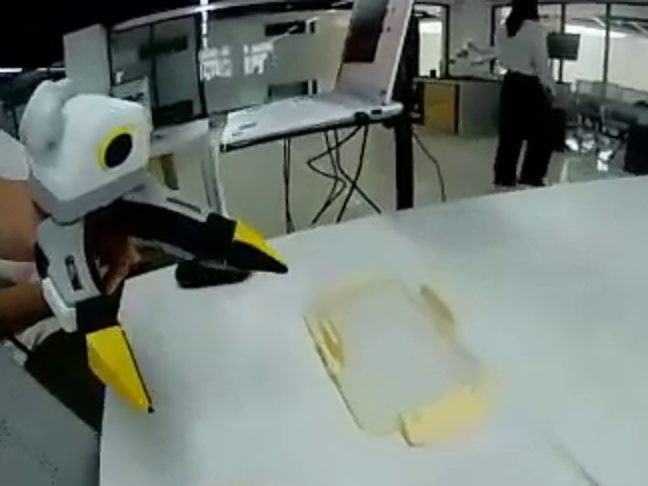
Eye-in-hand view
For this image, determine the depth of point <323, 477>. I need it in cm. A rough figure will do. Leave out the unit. 23
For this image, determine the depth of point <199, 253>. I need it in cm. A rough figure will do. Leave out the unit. 29
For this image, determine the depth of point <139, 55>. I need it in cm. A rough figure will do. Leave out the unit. 505
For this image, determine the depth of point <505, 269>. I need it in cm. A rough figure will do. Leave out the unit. 44
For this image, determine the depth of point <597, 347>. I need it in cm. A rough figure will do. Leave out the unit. 30
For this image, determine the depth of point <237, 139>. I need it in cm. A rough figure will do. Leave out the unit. 57
